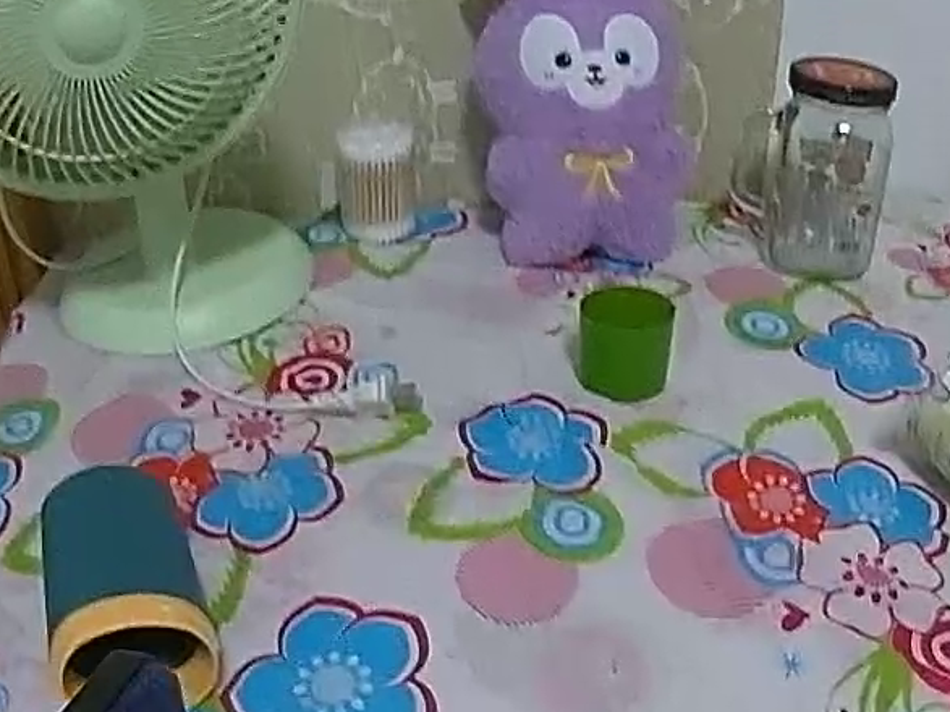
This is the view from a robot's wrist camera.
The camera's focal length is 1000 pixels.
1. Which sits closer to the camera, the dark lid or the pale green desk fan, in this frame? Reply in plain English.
Of the pale green desk fan and the dark lid, the one nearer the lens is the pale green desk fan.
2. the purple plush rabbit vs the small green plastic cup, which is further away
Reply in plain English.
When the purple plush rabbit and the small green plastic cup are compared by camera distance, the farther is the purple plush rabbit.
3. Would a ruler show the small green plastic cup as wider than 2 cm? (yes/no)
yes
